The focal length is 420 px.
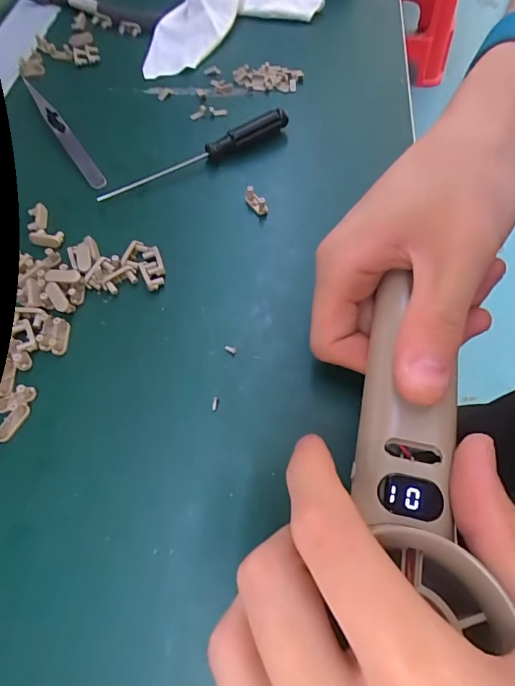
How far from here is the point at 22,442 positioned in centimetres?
19.1

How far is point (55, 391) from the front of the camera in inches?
7.99

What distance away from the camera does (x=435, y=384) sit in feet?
0.47

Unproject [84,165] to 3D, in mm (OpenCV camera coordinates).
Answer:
(-112, -115, 273)

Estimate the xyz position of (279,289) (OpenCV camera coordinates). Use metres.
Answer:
(0.012, -0.029, 0.228)

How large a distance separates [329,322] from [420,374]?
5.0 centimetres

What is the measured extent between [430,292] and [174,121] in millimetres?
235

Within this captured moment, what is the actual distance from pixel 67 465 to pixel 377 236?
0.17 m

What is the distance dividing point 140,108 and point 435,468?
304mm

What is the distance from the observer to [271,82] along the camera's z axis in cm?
30.8

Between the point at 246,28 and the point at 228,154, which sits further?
the point at 246,28

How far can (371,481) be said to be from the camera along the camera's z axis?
14.2cm

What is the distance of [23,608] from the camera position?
0.529ft

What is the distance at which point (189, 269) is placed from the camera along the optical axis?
0.24 m

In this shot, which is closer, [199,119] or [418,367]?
[418,367]

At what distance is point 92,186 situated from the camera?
0.876ft

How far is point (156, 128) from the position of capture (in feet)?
0.97

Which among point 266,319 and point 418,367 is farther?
point 266,319

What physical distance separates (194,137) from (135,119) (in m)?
0.05

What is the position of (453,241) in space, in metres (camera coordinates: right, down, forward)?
(0.071, -0.036, 0.152)

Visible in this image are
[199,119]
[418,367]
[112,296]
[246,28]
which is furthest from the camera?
[246,28]

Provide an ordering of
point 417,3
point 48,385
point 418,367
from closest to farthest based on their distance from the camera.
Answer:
point 418,367
point 48,385
point 417,3

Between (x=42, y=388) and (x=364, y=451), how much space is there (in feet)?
0.50
